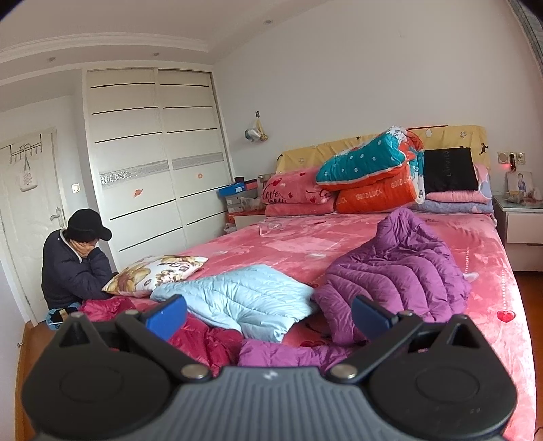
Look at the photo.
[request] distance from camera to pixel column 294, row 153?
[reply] 2.24 meters.
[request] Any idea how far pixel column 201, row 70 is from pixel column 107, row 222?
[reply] 2.01 meters.
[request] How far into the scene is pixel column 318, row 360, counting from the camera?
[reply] 0.42 meters.
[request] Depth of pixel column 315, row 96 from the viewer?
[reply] 1.94 meters.
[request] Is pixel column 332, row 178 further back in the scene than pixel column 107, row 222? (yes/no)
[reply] No.
